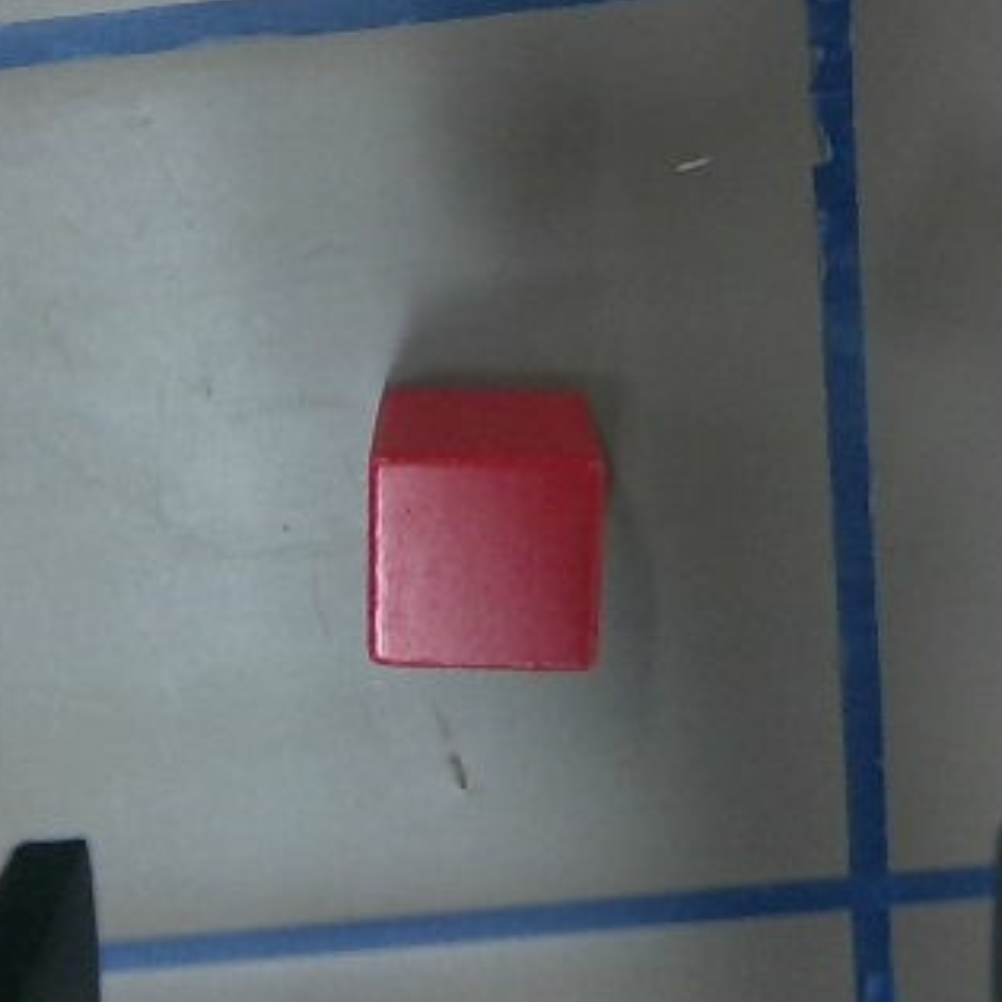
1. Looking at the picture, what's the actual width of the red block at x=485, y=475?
4.8cm
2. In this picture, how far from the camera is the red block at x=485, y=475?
Estimated at 30.4cm.
